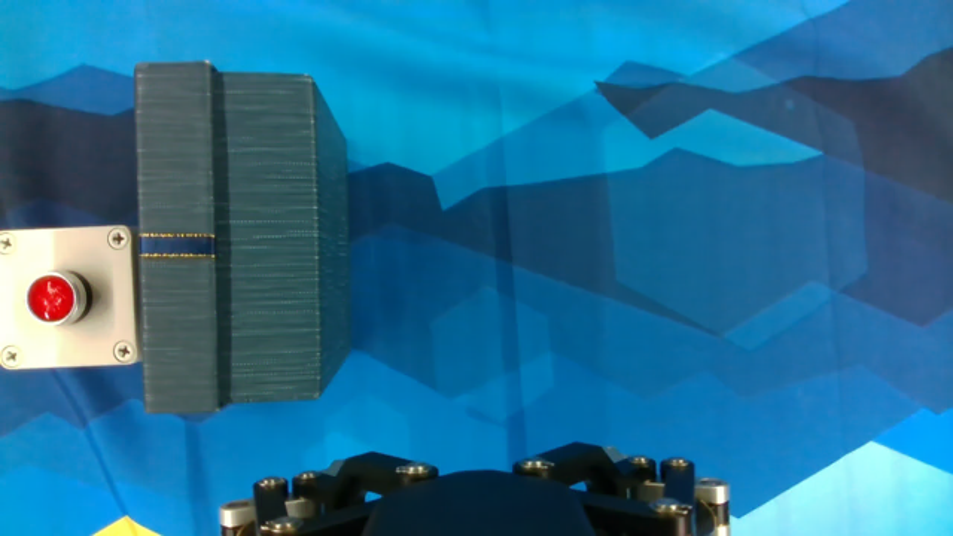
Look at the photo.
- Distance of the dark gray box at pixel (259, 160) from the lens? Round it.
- 29 cm
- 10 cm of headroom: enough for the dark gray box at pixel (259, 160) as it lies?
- no
